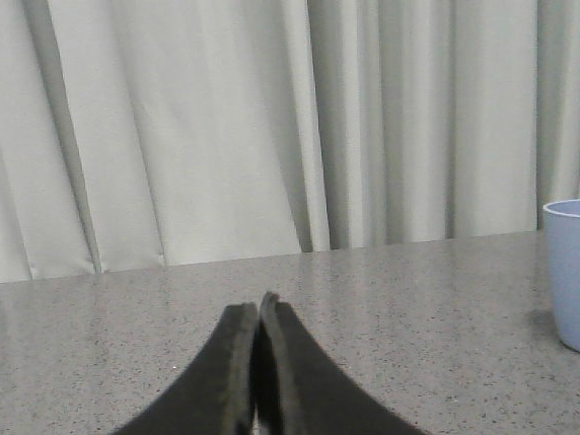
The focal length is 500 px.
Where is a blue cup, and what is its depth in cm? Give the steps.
Location: (561, 213)
Endpoints: (561, 201), (561, 341)
Size in pixels = 341 - 201 = 140 px
Physical size ≈ 10.8 cm
Distance from the camera = focal length × physical size / size in pixels = 500 × 10.8 / 140 = 38.6 cm
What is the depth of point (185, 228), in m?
0.704
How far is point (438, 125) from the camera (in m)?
0.709
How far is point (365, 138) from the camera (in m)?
0.710
